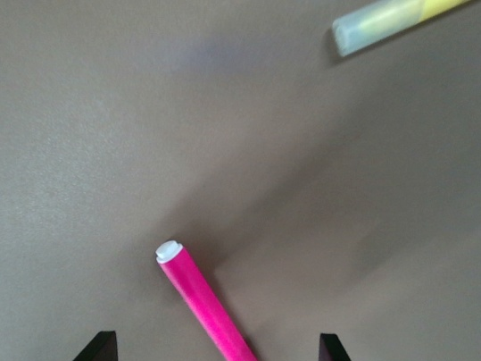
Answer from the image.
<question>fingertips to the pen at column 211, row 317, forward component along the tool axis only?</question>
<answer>2.8 centimetres</answer>
